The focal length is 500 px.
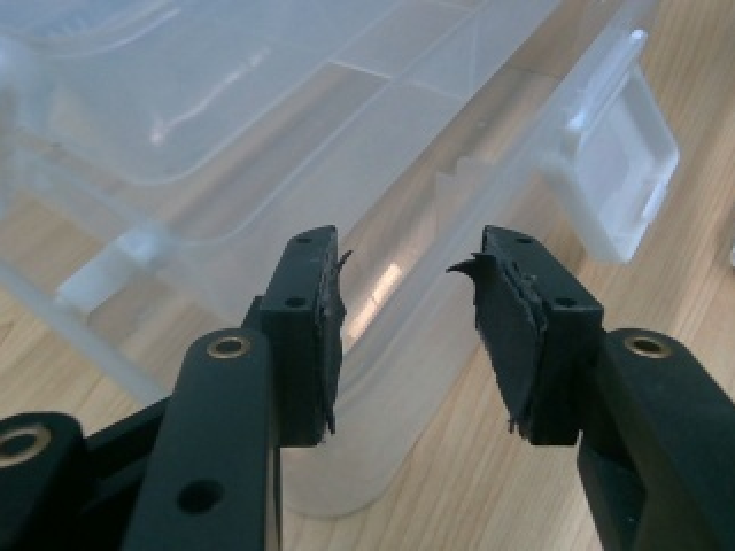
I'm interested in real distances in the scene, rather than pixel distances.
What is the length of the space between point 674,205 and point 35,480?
28.0 centimetres

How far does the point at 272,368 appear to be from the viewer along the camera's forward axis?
7.3 centimetres

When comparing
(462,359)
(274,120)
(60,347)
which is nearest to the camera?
(462,359)

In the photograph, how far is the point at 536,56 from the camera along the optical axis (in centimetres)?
34.8

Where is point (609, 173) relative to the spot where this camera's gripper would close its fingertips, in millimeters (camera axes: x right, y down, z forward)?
(71, -37, 56)

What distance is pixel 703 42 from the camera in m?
0.34

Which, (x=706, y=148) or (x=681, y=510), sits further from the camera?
(x=706, y=148)

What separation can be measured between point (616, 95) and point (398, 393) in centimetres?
13.6

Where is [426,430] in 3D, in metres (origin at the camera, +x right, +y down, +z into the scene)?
(0.023, 0.061, 0.194)

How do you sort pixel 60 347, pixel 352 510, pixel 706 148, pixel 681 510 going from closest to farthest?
pixel 681 510 < pixel 352 510 < pixel 60 347 < pixel 706 148

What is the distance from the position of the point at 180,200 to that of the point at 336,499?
189 mm

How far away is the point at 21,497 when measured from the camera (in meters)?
0.05

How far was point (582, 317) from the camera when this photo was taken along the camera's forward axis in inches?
3.00

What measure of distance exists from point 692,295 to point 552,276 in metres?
0.17

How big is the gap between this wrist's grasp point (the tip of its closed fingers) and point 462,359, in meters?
0.11

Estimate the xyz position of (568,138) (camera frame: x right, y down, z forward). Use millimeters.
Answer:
(60, -41, 148)

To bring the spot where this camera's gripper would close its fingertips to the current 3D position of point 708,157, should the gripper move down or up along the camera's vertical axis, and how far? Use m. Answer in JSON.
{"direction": "up", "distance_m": 0.067}

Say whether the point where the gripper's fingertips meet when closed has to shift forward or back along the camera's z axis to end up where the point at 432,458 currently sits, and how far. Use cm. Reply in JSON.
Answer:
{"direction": "forward", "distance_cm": 7.6}

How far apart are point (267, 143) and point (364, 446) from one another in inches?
7.91

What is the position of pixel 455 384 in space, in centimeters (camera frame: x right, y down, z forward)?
(3.6, 4.5, 20.4)

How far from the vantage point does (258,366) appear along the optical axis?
0.231 feet

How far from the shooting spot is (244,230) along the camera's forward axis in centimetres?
26.3

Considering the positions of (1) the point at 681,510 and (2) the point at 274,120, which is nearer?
(1) the point at 681,510

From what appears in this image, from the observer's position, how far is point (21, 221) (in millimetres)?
294

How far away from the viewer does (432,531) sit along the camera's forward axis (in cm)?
17.2

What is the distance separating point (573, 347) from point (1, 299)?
29.2 centimetres
